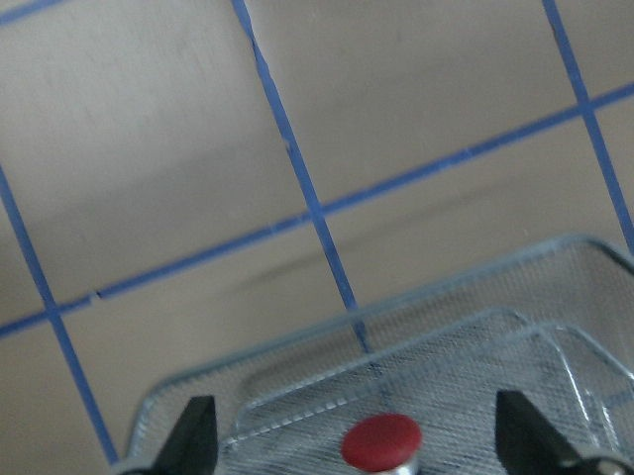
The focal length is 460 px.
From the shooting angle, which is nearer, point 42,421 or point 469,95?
point 469,95

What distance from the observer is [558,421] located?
1.281ft

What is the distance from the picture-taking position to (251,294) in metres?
0.41

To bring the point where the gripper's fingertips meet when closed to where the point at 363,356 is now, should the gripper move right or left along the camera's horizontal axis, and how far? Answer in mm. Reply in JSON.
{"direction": "right", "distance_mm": 27}

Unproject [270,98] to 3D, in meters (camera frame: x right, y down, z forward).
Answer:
(-0.042, -0.121, 0.402)

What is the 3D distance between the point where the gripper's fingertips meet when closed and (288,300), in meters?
0.25

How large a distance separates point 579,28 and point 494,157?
13.0 cm

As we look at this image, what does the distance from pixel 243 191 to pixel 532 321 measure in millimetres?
275

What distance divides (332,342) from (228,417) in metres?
0.12

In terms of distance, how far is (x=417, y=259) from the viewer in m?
0.40

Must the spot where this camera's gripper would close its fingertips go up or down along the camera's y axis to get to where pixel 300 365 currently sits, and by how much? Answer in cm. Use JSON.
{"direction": "down", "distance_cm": 5.6}

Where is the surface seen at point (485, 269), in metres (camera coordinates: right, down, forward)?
(0.144, 0.028, 0.398)

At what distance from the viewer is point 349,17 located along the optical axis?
0.40m

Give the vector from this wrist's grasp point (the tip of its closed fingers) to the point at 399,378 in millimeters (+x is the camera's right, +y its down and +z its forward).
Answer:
(59, 66, 245)

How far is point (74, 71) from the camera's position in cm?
40.9

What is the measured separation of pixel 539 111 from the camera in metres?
0.39

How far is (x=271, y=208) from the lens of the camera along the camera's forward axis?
1.328 ft

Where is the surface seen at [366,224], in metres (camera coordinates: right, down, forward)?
(0.041, -0.012, 0.402)

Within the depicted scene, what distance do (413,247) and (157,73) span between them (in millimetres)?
272

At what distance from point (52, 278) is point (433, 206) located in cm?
34.7

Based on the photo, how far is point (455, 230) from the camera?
0.40 m

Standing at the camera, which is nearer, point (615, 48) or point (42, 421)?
point (615, 48)

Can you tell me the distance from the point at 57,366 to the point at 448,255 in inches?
14.35

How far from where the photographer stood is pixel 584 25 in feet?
1.27
